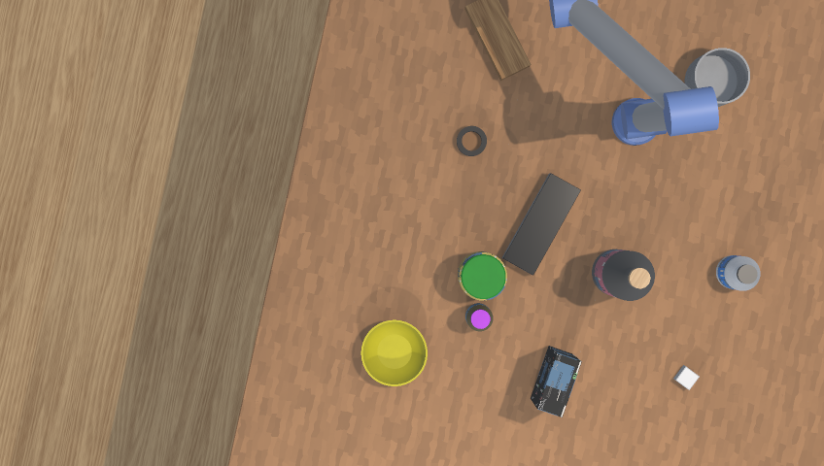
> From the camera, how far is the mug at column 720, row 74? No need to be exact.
9 feet.
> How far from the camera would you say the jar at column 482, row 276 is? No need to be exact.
9 feet.
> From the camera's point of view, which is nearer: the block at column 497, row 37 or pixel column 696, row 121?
Pixel column 696, row 121.
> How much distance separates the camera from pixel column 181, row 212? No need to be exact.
11 feet.
